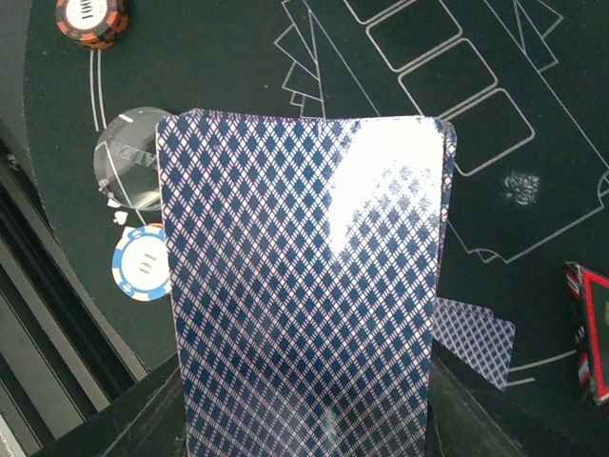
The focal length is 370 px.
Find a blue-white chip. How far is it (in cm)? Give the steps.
Pixel: (141, 262)
Edges: (136, 227), (143, 301)
Apparent span = √((143 − 136)² + (301 − 227)²) = 74 px
Actual span ≈ 4.0 cm
Distance from the camera = focal length × actual span ÷ apparent span = 370 × 4.0 ÷ 74 = 20.0 cm
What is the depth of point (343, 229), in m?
0.074
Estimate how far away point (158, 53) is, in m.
0.228
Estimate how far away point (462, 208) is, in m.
0.200
